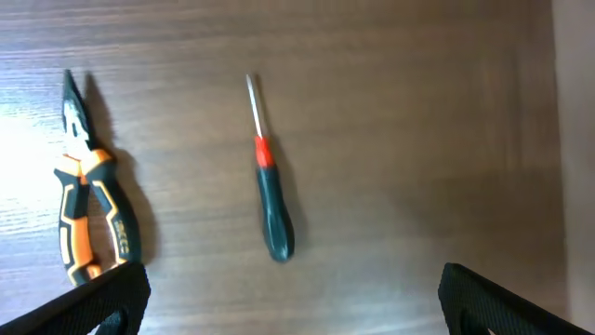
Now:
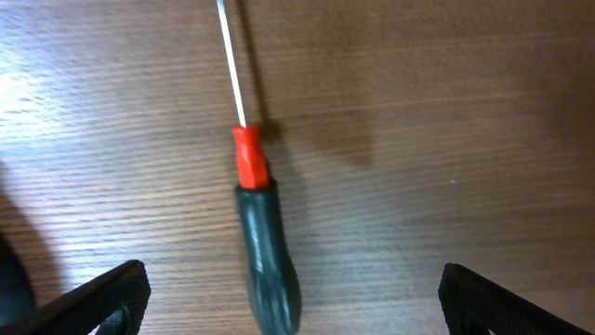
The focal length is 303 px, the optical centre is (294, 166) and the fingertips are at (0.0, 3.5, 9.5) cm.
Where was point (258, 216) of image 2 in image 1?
[268, 181]
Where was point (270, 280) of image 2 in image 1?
[275, 220]
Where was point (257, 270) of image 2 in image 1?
[268, 214]
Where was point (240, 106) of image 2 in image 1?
[258, 125]
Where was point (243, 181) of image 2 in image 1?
[259, 162]
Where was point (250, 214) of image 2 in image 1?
[263, 179]
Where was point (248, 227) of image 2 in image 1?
[262, 187]
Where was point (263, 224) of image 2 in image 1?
[271, 187]
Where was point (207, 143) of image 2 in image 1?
[239, 149]
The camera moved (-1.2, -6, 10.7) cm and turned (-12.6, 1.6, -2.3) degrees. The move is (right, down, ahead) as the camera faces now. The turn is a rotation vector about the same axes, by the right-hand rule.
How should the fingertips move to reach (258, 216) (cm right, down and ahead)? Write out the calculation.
In image 1: (268, 181)
Lens distortion: small
Without the rotation = (268, 181) rotated by (12.6, -1.6, 2.3) degrees = (260, 113)
Parallax in y = 113 - 216 = -103 px
Pixels from centre = 113 - 166 = -53 px
Depth = (focal length * move down - pixels from centre * move ahead) / parallax = (303 * (-6) - (-53) * 10.7) / (-103) = (-1818 - (-567.1)) / (-103) = -1250.9 / (-103) = 12.1 cm
Right of the camera = (x - centre x) * depth / focal length = (258 - 294) * 12.1 / 303 = -1.4 cm
Down from the camera = (y - centre y) * depth / focal length = (216 - 166) * 12.1 / 303 = 2.0 cm
From the fingertips = (right, down, depth) - fingertips = (-1.4, 2.0, 12.1) - (0.0, 3.5, 9.5) = (-1.4, -1.5, 2.6) cm
If I closed now, would that point be between the fingertips? no
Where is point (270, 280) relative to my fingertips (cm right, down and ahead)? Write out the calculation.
In image 1: (275, 220)
Lens distortion: small
Without the rotation = (275, 220) rotated by (12.6, -1.6, 2.3) degrees = (266, 152)
Parallax in y = 152 - 280 = -128 px
Pixels from centre = 152 - 166 = -14 px
Depth = (focal length * move down - pixels from centre * move ahead) / parallax = (303 * (-6) - (-14) * 10.7) / (-128) = (-1818 - (-149.8)) / (-128) = -1668.2 / (-128) = 13.0 cm
Right of the camera = (x - centre x) * depth / focal length = (270 - 294) * 13.0 / 303 = -1.0 cm
Down from the camera = (y - centre y) * depth / focal length = (280 - 166) * 13.0 / 303 = 4.9 cm
From the fingertips = (right, down, depth) - fingertips = (-1.0, 4.9, 13.0) - (0.0, 3.5, 9.5) = (-1.0, 1.4, 3.5) cm
If I closed now, would that point be between the fingertips? no
